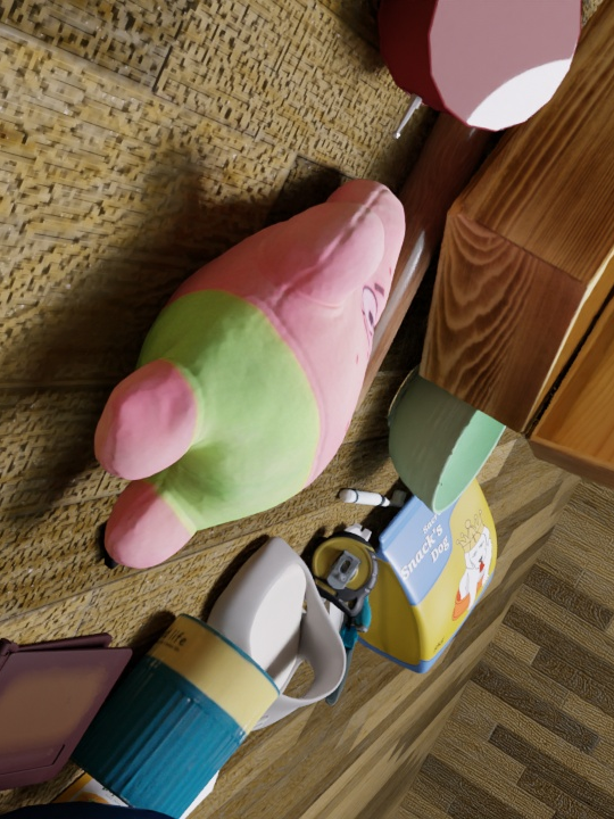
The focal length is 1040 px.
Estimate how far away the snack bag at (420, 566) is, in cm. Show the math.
Endpoints: (463, 493), (432, 667)
Real size ≈ 18.1 cm
Size in the image = √((463 - 432)² + (667 - 493)²) = 177 px
Distance = focal length × real size / size in the image = 1040 × 18.1 / 177 = 106.4 cm
